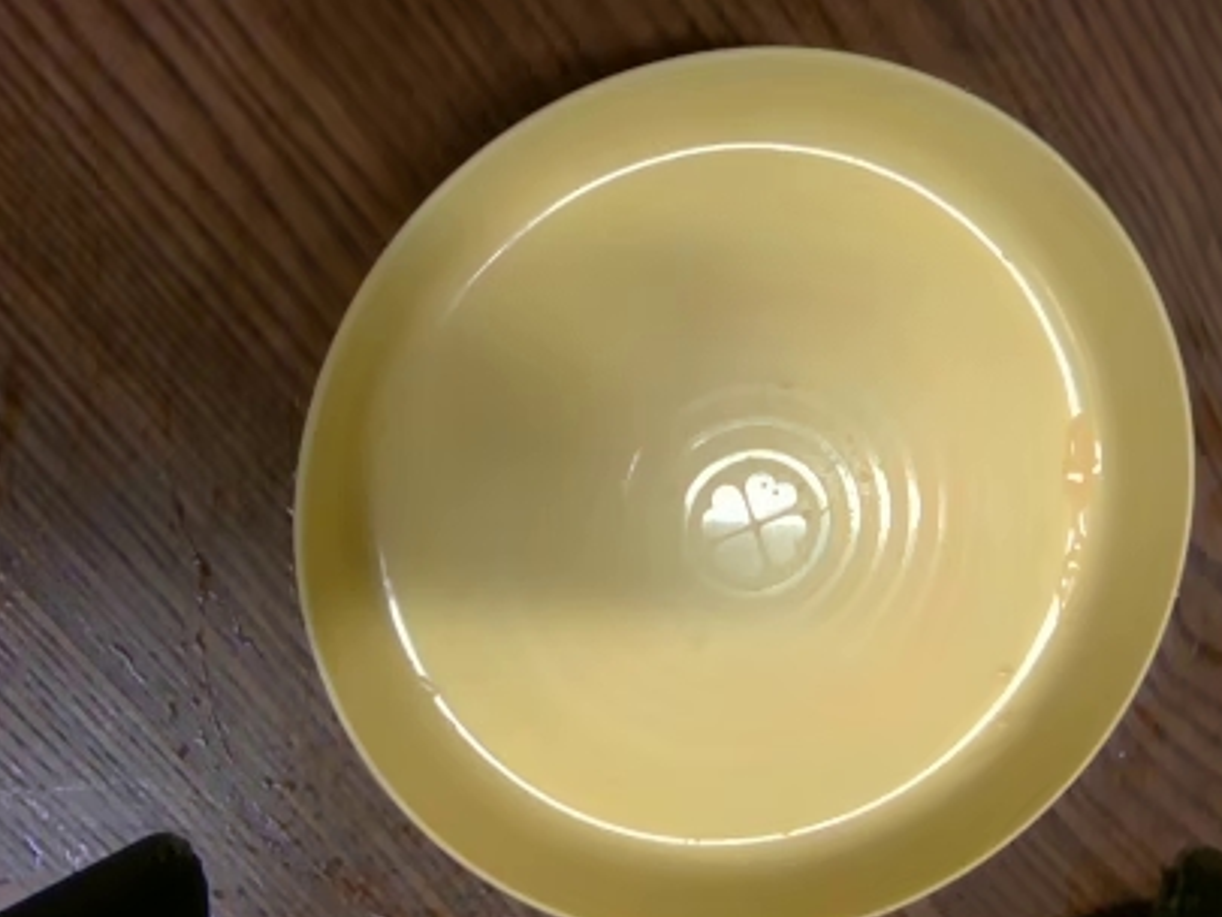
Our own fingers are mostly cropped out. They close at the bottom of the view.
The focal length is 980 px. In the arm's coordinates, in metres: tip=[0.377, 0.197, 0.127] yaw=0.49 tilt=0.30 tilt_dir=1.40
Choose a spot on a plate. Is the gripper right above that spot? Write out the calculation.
Plate: at (746, 481)
Going straight down, the gripper lands at: (569, 572)
Error right in the picture ≈ 0.040 m
Error up in the picture ≈ 0.020 m
Picture right, in the arm's axes = (cos(yaw), sin(yaw)) = (cos(0.49), sin(0.49)) = (0.882, 0.471)
Picture up, in the arm's axes = (-sin(yaw), cos(yaw)) = (-0.471, 0.882)
Move = error right * picture right + error up * picture up = 0.040 * (0.882, 0.471) + 0.020 * (-0.471, 0.882) = (0.026, 0.036) m
Target = tip + move = (0.377, 0.197) + (0.026, 0.036) = (0.403, 0.233) m
Distance to move = sqrt(0.026^2 + 0.036^2) = 0.044 m
Lined up (within 0.02 m)? 0.044 >= 0.02, so no
